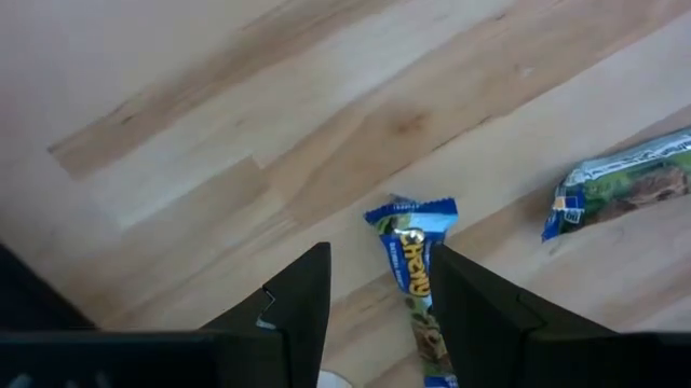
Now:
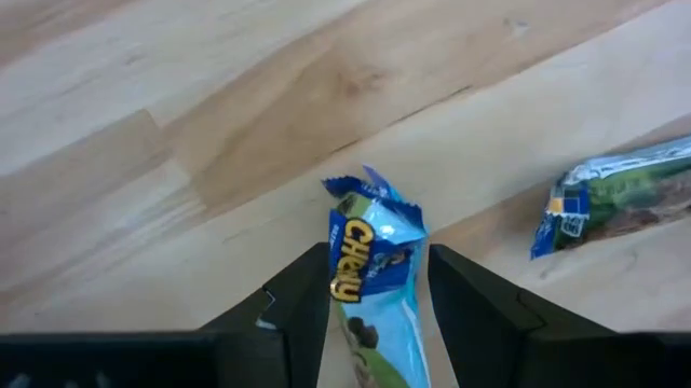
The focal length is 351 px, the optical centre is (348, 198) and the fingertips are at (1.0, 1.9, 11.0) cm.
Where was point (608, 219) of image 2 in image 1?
[599, 210]
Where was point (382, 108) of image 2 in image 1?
[426, 139]
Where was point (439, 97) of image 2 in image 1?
[468, 127]
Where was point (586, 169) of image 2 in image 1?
[581, 173]
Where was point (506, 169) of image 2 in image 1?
[521, 175]
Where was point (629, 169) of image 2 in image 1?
[613, 171]
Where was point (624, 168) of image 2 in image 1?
[610, 171]
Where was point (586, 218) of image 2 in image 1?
[582, 211]
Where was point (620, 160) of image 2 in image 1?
[607, 163]
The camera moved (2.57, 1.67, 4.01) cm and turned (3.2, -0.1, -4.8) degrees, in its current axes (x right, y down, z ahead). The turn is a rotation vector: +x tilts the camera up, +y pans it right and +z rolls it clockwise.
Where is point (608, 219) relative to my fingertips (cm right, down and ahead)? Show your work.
Same point in image 1: (599, 210)
Lens distortion: small
Without the rotation = (599, 210) rotated by (-3.2, 0.1, 4.8) degrees = (599, 251)
Disparity in y = 251 - 219 = 32 px
Pixels from centre = 251 - 198 = 53 px
Depth = (focal length * move down - pixels from centre * move ahead) / disparity = (351 * 1.67 - 53 * 4.01) / 32 = (586.17 - 212.53) / 32 = 373.64 / 32 = 11.7 cm
Right of the camera = (x - centre x) * depth / focal length = (608 - 348) * 11.7 / 351 = 8.7 cm
Down from the camera = (y - centre y) * depth / focal length = (219 - 198) * 11.7 / 351 = 0.7 cm
From the fingertips = (right, down, depth) - fingertips = (8.7, 0.7, 11.7) - (1.0, 1.9, 11.0) = (7.7, -1.2, 0.7) cm
Between the fingers? no
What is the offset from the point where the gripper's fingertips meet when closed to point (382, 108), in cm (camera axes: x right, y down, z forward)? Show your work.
Same point in image 1: (426, 139)
Lens distortion: small
Without the rotation = (426, 139) rotated by (-3.2, 0.1, 4.8) degrees = (430, 166)
Disparity in y = 166 - 108 = 58 px
Pixels from centre = 166 - 198 = -32 px
Depth = (focal length * move down - pixels from centre * move ahead) / disparity = (351 * 1.67 - (-32) * 4.01) / 58 = (586.17 - (-128.32)) / 58 = 714.49 / 58 = 12.3 cm
Right of the camera = (x - centre x) * depth / focal length = (382 - 348) * 12.3 / 351 = 1.2 cm
Down from the camera = (y - centre y) * depth / focal length = (108 - 198) * 12.3 / 351 = -3.2 cm
From the fingertips = (right, down, depth) - fingertips = (1.2, -3.2, 12.3) - (1.0, 1.9, 11.0) = (0.2, -5.1, 1.3) cm
Between the fingers? no
